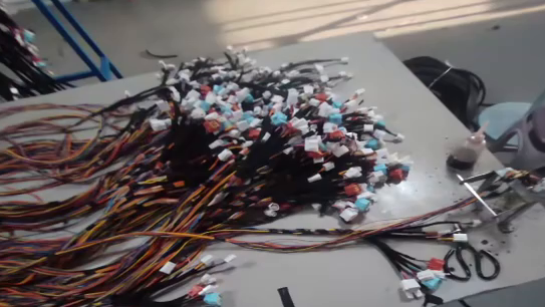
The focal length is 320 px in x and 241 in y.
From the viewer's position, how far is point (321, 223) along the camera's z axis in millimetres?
673

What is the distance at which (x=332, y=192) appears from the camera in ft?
2.35

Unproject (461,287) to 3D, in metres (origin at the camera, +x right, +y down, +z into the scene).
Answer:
(0.362, 0.325, 0.502)

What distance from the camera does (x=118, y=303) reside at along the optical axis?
0.60 meters

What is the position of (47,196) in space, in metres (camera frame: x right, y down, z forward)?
(-0.554, 0.149, 0.860)

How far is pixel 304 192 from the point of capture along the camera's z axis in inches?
28.49

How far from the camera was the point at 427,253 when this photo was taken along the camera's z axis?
1.857ft

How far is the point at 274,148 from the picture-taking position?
749 millimetres

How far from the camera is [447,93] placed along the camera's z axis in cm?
175.7

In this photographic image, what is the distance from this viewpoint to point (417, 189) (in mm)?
719

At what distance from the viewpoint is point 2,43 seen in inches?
66.87

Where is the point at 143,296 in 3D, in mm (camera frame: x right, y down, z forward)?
(-271, 381, 603)
